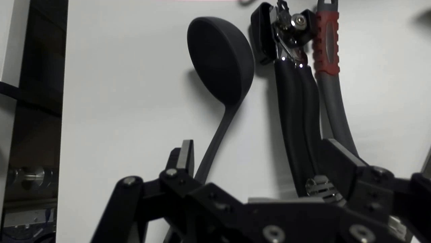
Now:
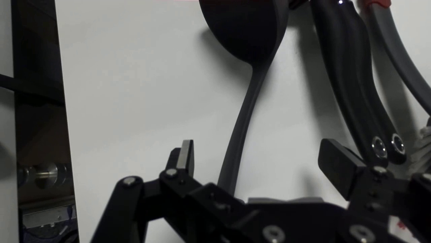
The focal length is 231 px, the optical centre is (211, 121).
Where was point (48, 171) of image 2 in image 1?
[36, 174]
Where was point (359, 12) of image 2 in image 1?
[315, 74]
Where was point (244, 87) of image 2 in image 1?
[216, 123]
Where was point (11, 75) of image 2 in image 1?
[17, 85]
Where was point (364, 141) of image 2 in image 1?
[300, 182]
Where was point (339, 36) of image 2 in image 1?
[292, 95]
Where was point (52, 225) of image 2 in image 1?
[26, 227]
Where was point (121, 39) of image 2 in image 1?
[119, 67]
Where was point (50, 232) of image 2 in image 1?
[23, 233]
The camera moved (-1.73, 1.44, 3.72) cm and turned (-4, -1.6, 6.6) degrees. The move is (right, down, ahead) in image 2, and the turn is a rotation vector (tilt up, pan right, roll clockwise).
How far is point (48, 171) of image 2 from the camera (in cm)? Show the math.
Same point in image 1: (36, 174)
Lens distortion: small
With the camera's turn undone = (36, 174) rotated by (4, 1.6, -6.6) degrees = (55, 175)
Parallax in x = 55 - 48 = 7 px, too small to triangulate
Depth by eye ≈ 31.3 cm
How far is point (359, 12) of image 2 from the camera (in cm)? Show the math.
Same point in image 1: (315, 74)
Lens distortion: small
With the camera's turn undone = (315, 74) rotated by (4, 1.6, -6.6) degrees = (318, 44)
Parallax in x = 318 - 359 = -41 px
Pixels from centre = 318 - 211 = 107 px
Depth = (focal length × move right - pixels from centre × move ahead) / parallax = (231 × (-1.73) - 107 × 3.72) / (-41) = (-399.63 - 398.04) / (-41) = -797.67 / (-41) = 19.5 cm
